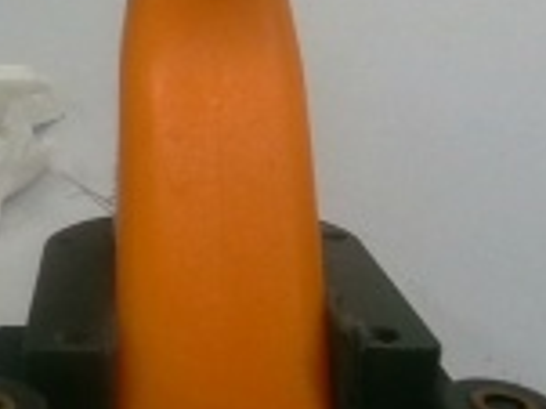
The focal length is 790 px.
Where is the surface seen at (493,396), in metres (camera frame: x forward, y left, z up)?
(0.077, -0.020, -0.018)

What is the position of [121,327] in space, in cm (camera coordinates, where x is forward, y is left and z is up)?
(8.2, 1.6, -1.3)

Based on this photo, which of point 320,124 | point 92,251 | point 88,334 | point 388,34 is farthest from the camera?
point 388,34

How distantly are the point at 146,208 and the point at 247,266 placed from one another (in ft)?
0.04

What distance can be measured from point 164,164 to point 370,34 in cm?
28.4

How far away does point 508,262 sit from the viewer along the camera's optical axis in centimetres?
25.5

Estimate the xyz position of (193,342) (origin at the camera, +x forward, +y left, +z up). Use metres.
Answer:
(0.080, 0.008, -0.014)

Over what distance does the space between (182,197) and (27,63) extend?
27.2 cm

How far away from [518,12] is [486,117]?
0.09m

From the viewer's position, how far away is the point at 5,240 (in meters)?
0.25

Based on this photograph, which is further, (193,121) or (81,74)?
(81,74)

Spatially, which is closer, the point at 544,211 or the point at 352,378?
the point at 352,378

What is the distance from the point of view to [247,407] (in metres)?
0.08

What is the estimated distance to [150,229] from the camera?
85 mm

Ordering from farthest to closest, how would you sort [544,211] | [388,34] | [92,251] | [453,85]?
[388,34], [453,85], [544,211], [92,251]

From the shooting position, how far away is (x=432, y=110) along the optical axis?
1.034 feet

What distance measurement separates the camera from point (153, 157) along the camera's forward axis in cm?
8.9

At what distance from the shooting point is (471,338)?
0.758 feet

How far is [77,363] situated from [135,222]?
1.9 centimetres

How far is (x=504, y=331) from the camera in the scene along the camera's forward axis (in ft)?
0.77

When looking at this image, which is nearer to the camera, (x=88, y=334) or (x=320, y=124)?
(x=88, y=334)

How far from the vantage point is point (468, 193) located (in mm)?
279
